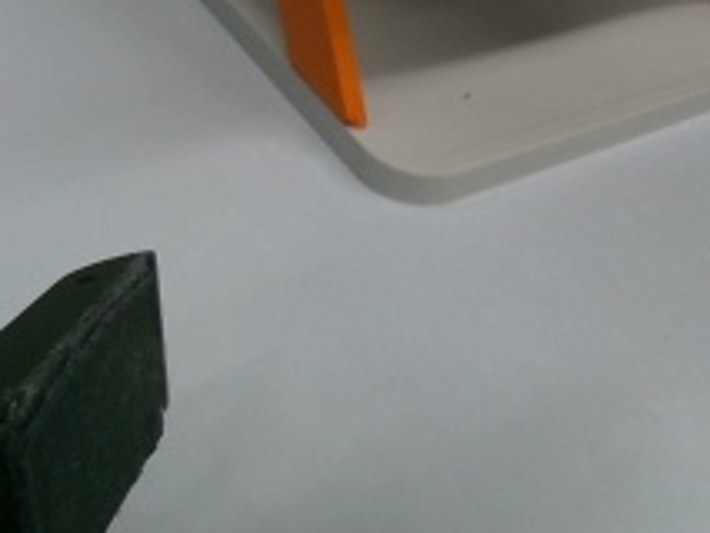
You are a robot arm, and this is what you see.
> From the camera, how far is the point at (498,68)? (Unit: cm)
It's 27.3 centimeters away.
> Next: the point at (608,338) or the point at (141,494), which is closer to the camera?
the point at (141,494)
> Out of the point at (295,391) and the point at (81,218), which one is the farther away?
It would be the point at (81,218).
